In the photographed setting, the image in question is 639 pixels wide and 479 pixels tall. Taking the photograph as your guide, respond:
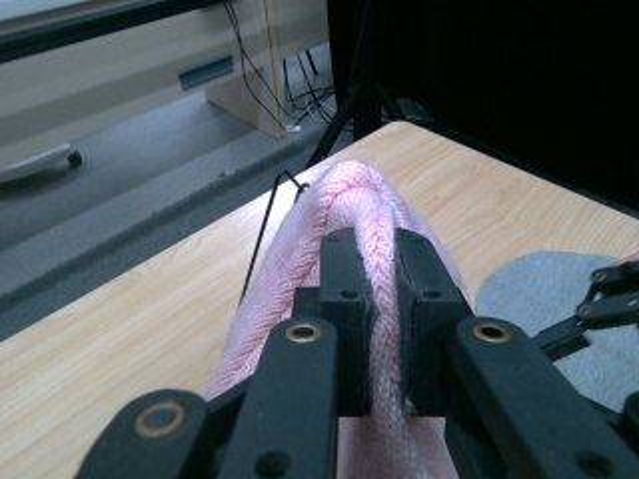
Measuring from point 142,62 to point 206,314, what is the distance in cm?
115.2

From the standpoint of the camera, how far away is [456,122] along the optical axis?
5.259 ft

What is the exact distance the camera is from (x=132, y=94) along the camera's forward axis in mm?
1367

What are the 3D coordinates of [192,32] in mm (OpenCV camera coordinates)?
(-410, -669, 1404)

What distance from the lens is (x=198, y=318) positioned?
1.548ft

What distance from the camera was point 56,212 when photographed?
1.564m

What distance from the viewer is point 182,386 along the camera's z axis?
0.414 meters

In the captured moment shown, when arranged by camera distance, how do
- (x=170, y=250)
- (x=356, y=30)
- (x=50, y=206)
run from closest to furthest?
(x=170, y=250)
(x=356, y=30)
(x=50, y=206)

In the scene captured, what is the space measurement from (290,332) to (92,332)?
0.467m

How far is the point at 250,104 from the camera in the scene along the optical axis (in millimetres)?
1862

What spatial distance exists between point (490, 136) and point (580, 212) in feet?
3.452

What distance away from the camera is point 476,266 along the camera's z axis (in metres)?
0.504

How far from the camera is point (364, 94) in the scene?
1565 mm

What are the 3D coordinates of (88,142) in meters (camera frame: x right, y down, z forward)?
(-1.001, -0.421, 1.893)

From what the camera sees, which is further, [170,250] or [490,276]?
[170,250]

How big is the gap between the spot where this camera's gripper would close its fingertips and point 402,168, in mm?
563

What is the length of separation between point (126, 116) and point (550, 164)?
138.6 centimetres

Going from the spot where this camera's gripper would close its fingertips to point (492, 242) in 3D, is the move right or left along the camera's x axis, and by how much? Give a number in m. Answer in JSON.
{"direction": "right", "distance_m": 0.202}

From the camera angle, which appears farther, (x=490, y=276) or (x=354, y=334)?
(x=490, y=276)

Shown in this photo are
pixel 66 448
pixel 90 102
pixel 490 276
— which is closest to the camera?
pixel 66 448

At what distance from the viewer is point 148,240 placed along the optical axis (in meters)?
1.437

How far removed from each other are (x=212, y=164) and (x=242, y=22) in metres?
0.536

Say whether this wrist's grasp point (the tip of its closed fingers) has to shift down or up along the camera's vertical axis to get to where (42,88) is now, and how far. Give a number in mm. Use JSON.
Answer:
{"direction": "up", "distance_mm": 420}

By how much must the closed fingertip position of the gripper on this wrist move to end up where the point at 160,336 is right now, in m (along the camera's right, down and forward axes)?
(-0.178, 0.094, 0.344)

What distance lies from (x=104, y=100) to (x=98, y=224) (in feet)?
1.409

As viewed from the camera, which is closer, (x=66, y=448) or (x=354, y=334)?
(x=354, y=334)

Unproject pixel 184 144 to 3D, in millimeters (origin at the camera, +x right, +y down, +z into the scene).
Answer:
(-573, -404, 1855)
